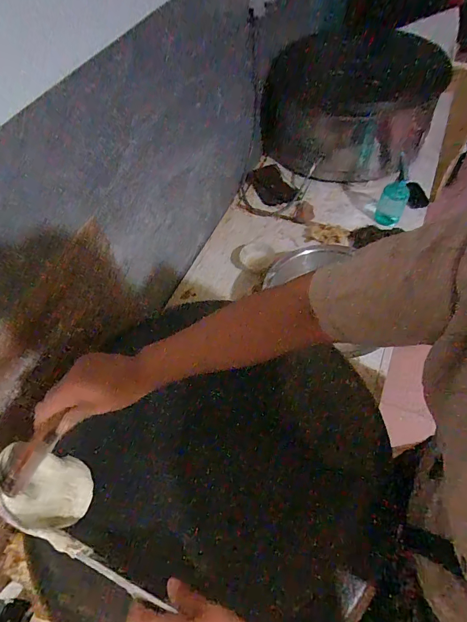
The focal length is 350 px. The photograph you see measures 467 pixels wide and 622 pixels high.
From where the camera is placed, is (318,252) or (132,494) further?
(318,252)

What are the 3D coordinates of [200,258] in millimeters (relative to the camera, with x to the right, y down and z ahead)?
(-99, -158, 1067)

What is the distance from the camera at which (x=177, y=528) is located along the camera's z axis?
48.3cm

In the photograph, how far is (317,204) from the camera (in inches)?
47.22

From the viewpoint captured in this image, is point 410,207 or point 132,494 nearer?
point 132,494

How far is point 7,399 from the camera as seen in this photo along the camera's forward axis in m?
0.614

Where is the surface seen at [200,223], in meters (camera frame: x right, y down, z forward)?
(-0.099, -0.266, 1.077)

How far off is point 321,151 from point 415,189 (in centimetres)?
31.1

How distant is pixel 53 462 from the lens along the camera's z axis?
0.498m

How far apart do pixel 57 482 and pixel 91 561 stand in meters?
0.129

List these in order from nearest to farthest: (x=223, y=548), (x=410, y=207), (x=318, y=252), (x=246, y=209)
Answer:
(x=223, y=548) → (x=318, y=252) → (x=410, y=207) → (x=246, y=209)

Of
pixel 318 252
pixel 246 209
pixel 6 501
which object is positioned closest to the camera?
pixel 6 501

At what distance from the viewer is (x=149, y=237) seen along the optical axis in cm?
87.6

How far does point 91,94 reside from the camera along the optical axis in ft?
1.908

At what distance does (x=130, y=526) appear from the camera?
488mm

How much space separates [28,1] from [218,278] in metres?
0.719

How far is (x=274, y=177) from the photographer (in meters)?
1.281

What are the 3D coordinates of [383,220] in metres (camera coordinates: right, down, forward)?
(0.462, -0.277, 1.093)

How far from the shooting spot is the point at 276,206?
1.226 metres

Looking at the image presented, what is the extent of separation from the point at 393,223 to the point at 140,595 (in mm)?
1094

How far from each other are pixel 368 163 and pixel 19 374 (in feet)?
3.855

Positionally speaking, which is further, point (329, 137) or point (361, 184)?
point (361, 184)

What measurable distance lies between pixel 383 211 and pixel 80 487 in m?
1.035
